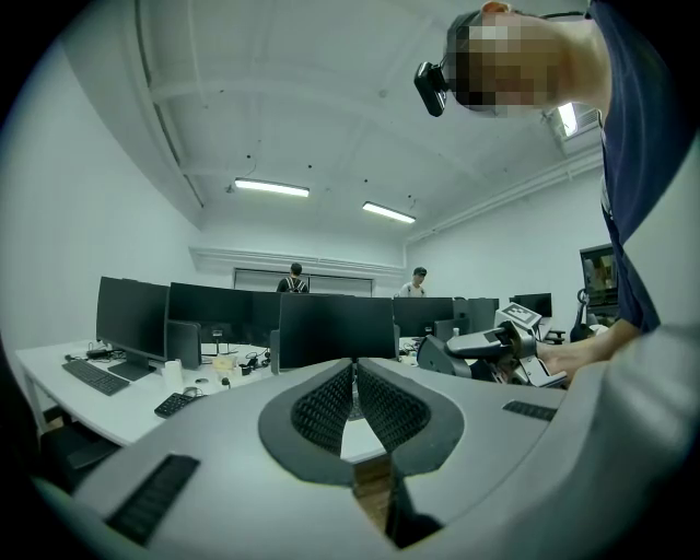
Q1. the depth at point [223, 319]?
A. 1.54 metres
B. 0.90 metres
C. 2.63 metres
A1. B.

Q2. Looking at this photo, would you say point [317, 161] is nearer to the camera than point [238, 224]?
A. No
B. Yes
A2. B.

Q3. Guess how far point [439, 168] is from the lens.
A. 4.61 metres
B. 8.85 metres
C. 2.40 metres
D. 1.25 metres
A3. C.

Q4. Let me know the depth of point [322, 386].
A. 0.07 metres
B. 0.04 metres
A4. A.

